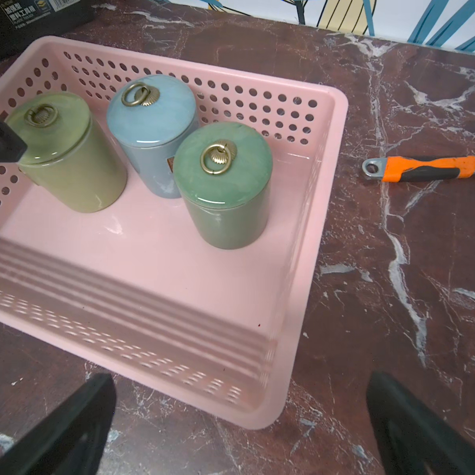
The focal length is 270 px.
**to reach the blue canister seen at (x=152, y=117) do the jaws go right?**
No.

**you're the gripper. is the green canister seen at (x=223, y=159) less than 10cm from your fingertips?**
No.

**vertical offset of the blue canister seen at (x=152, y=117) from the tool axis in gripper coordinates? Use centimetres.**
Up by 6.9cm.

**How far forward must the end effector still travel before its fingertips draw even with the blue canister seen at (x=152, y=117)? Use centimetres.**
17.9cm.

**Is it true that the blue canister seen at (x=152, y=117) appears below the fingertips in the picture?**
No.

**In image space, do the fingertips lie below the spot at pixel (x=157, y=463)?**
No.

